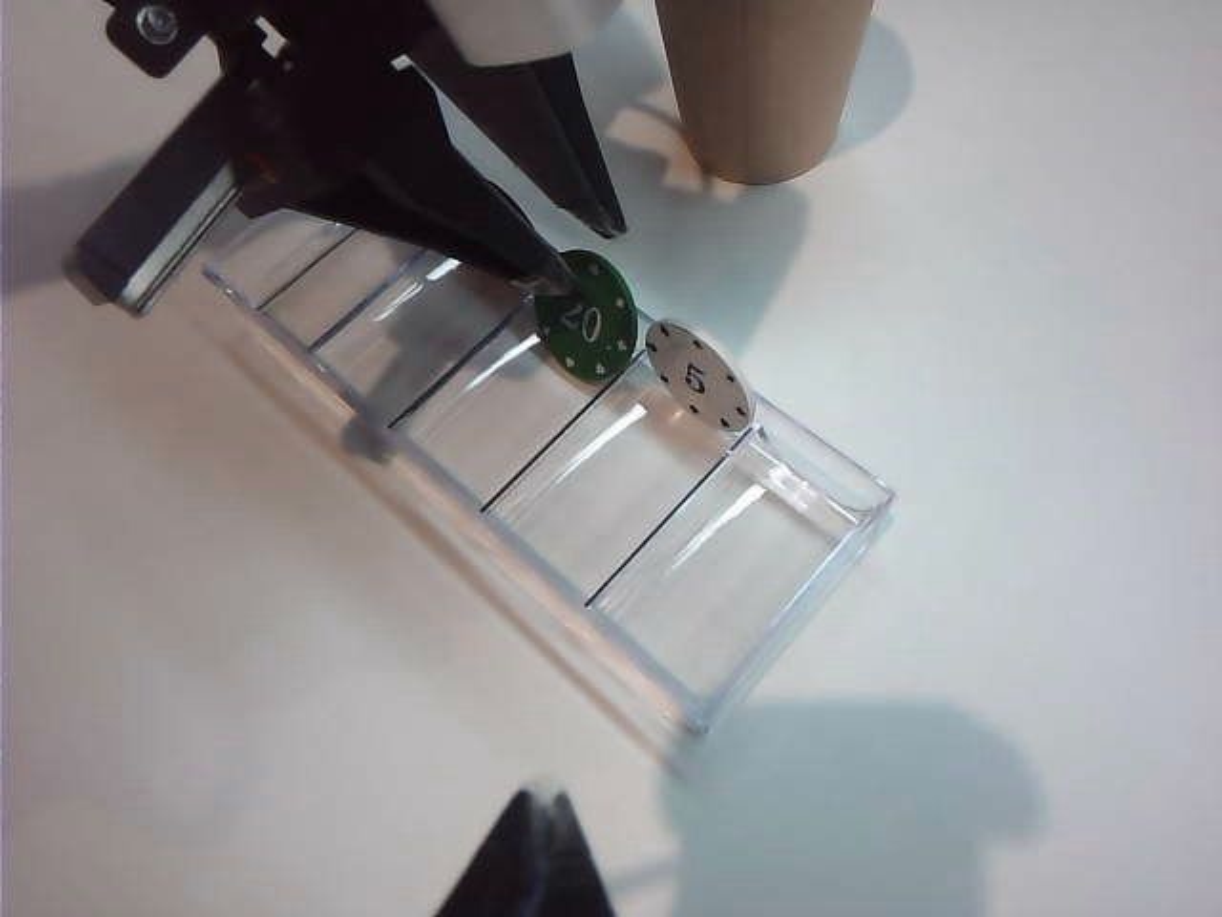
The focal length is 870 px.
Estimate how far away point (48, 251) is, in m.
0.318
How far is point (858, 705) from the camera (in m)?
0.220
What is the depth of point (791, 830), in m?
0.210
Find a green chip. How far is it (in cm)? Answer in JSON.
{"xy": [587, 325], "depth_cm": 25.7}
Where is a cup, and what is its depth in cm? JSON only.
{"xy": [760, 67], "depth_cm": 24.5}
